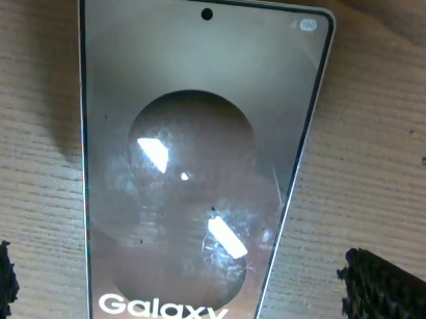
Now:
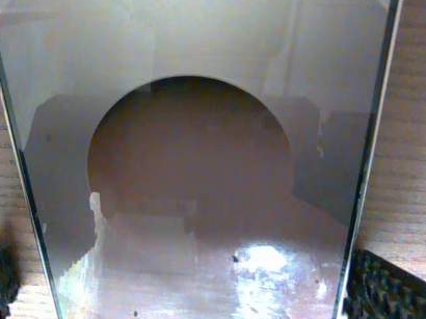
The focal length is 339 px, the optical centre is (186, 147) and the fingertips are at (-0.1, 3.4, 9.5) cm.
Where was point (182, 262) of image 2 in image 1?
[178, 208]
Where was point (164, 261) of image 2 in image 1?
[166, 205]
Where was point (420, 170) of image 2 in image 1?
[335, 165]
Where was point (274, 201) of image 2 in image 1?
[241, 173]
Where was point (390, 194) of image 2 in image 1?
[315, 178]
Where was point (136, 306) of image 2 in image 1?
[143, 236]
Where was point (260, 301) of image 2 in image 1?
[226, 239]
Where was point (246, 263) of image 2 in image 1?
[220, 212]
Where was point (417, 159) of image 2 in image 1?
[334, 157]
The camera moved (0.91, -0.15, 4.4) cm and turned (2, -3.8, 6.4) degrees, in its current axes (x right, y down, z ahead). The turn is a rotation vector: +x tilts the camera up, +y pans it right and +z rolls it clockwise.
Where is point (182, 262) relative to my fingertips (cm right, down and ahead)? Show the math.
Same point in image 1: (178, 208)
Lens distortion: small
Corrected for the turn = (178, 208) rotated by (-2, 3.8, -6.4) degrees = (208, 220)
Disparity in y = 220 - 262 = -42 px
Pixels from centre = 220 - 147 = 73 px
Depth = (focal length * move down - pixels from centre * move ahead) / disparity = (339 * (-0.15) - 73 * 4.4) / (-42) = (-50.85 - 321.2) / (-42) = -372.05 / (-42) = 8.9 cm
Right of the camera = (x - centre x) * depth / focal length = (182 - 186) * 8.9 / 339 = -0.1 cm
Down from the camera = (y - centre y) * depth / focal length = (262 - 147) * 8.9 / 339 = 3.0 cm
Offset = (right, down, depth) - fingertips = (-0.1, 3.0, 8.9) - (-0.1, 3.4, 9.5) = (0.0, -0.4, -0.6) cm
Would the fingertips close on that exact spot? yes
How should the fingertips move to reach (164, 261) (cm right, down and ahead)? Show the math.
Same point in image 1: (166, 205)
Lens distortion: small
Corrected for the turn = (166, 205) rotated by (-2, 3.8, -6.4) degrees = (196, 218)
Disparity in y = 218 - 261 = -43 px
Pixels from centre = 218 - 147 = 71 px
Depth = (focal length * move down - pixels from centre * move ahead) / disparity = (339 * (-0.15) - 71 * 4.4) / (-43) = (-50.85 - 312.4) / (-43) = -363.25 / (-43) = 8.4 cm
Right of the camera = (x - centre x) * depth / focal length = (164 - 186) * 8.4 / 339 = -0.5 cm
Down from the camera = (y - centre y) * depth / focal length = (261 - 147) * 8.4 / 339 = 2.8 cm
Offset = (right, down, depth) - fingertips = (-0.5, 2.8, 8.4) - (-0.1, 3.4, 9.5) = (-0.4, -0.6, -1.1) cm
Would the fingertips close on that exact spot? yes
